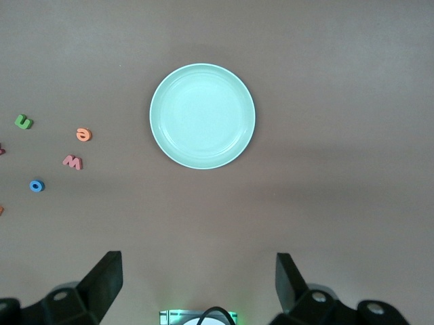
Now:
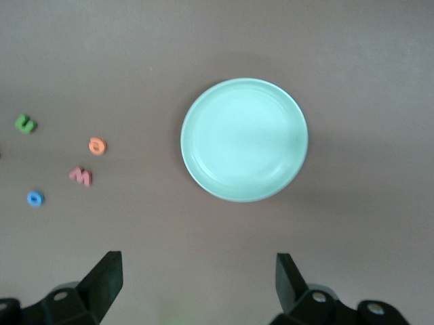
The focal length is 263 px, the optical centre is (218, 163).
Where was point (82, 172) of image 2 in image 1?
[73, 159]
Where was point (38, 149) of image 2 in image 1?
[36, 142]
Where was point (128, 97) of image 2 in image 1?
[104, 90]
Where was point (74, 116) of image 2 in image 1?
[62, 111]
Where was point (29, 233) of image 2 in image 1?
[34, 217]
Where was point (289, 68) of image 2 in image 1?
[232, 52]
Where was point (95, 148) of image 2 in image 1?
[82, 137]
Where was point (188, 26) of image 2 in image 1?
[145, 27]
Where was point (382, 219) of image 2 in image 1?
[336, 175]
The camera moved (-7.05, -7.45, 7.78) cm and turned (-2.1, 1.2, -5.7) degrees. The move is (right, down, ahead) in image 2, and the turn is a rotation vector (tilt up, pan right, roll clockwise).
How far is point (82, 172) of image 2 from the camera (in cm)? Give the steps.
Match in image 1: (73, 159)
Lens distortion: small
Corrected for the turn = (73, 159) rotated by (2.1, -1.2, 5.7) degrees = (67, 134)
Disparity in y = 134 − 172 = -38 px
Pixels from centre = 134 − 163 = -29 px
Depth = (focal length × move down − pixels from centre × move ahead) / disparity = (263 × (-7.45) − (-29) × 7.78) / (-38) = (-1959.35 − (-225.62)) / (-38) = -1733.73 / (-38) = 45.6 cm
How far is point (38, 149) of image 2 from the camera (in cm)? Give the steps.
Match in image 1: (36, 142)
Lens distortion: small
Corrected for the turn = (36, 142) rotated by (2.1, -1.2, 5.7) degrees = (30, 113)
Disparity in y = 113 − 149 = -36 px
Pixels from centre = 113 − 163 = -50 px
Depth = (focal length × move down − pixels from centre × move ahead) / disparity = (263 × (-7.45) − (-50) × 7.78) / (-36) = (-1959.35 − (-389)) / (-36) = -1570.35 / (-36) = 43.6 cm
